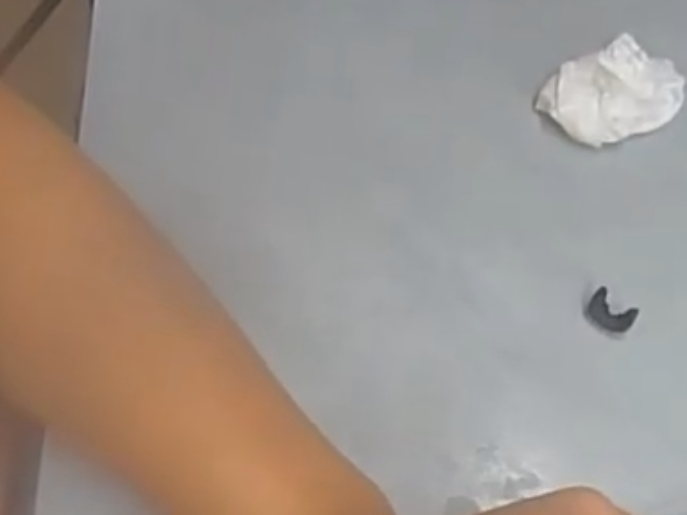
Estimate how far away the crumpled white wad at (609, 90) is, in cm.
38.0
